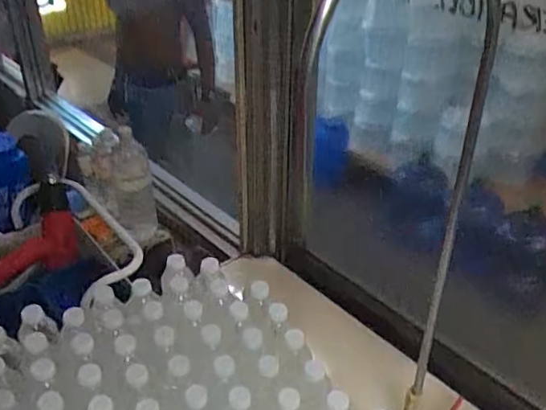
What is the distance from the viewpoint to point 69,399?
0.708 meters

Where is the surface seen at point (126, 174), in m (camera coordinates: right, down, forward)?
(-0.358, -0.076, 1.385)

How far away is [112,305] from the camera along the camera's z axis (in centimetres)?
87.3

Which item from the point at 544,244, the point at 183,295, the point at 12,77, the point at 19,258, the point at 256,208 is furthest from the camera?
the point at 12,77

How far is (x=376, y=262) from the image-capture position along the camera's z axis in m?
1.095

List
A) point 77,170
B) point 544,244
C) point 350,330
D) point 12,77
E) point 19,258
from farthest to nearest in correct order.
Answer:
point 12,77 > point 544,244 > point 77,170 > point 19,258 > point 350,330

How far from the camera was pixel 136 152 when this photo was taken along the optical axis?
1373 millimetres

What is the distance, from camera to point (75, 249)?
136.3 cm

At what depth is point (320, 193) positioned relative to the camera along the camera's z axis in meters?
1.084

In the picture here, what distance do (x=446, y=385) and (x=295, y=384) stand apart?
338mm

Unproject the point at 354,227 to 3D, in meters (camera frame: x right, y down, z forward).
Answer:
(0.158, 0.044, 1.079)

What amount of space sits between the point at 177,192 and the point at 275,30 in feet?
3.034

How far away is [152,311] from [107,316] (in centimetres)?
6.6

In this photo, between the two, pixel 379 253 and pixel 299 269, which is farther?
pixel 299 269

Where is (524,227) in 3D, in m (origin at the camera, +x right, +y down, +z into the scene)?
(0.988, 0.090, 2.160)

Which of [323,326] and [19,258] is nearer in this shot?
[323,326]

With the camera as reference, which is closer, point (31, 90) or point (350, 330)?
point (350, 330)

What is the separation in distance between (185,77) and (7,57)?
2.578 ft

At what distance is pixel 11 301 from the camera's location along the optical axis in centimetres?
124.6

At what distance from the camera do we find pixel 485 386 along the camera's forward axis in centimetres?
92.2

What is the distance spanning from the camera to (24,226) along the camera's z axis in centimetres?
144.7

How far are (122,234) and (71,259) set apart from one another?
184 mm

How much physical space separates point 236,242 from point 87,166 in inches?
19.51
